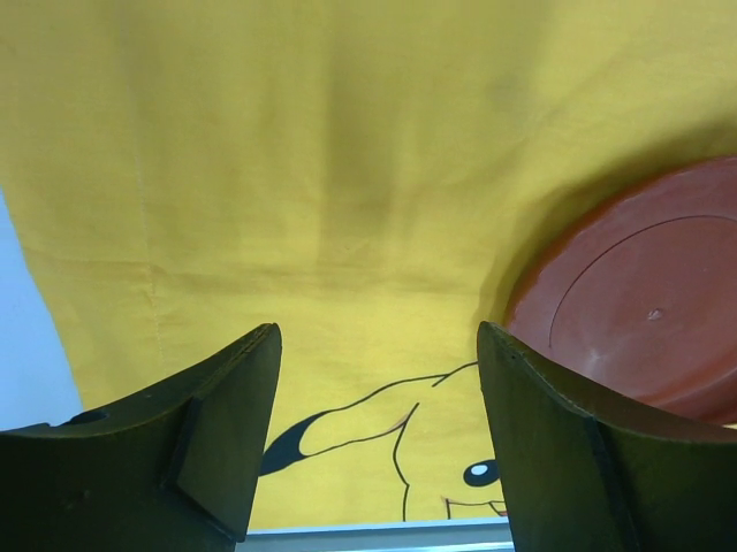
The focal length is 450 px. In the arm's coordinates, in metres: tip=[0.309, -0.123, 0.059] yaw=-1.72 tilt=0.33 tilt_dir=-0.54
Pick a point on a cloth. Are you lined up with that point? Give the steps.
Cloth: pixel (347, 173)
Where the gripper would land: (364, 268)
Offset right in the picture ~ -0.005 m
Offset up in the picture ~ 0.042 m
Picture right, in the arm's axes = (cos(yaw), sin(yaw)) = (cos(-1.72), sin(-1.72)) = (-0.149, -0.989)
Picture up, in the arm's axes = (-sin(yaw), cos(yaw)) = (0.989, -0.149)
Move = offset right * picture right + offset up * picture up = -0.005 * (-0.149, -0.989) + 0.042 * (0.989, -0.149) = (0.042, -0.001) m
Goal = tip + move = (0.309, -0.123) + (0.042, -0.001) = (0.351, -0.124) m
Distance to move = sqrt(0.042**2 + (-0.001)**2) = 0.042 m
Lined up (within 0.02 m)? 0.042 >= 0.02, so no
